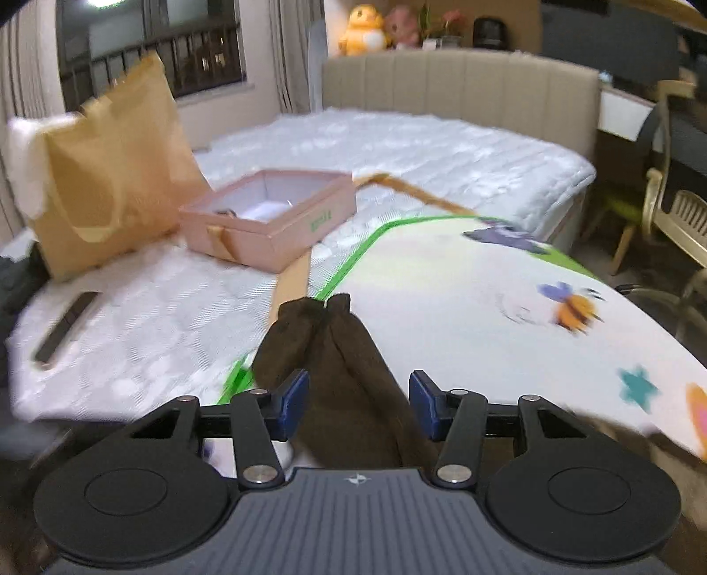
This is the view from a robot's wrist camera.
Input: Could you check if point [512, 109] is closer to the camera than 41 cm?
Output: No.
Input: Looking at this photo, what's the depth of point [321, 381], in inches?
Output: Somewhere near 9.7 in.
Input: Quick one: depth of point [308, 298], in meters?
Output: Point [308, 298] sits about 0.303 m away.
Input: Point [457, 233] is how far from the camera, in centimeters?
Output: Approximately 42.2 cm.
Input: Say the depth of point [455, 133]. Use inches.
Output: 39.2 in.
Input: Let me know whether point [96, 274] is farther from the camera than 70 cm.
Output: No.
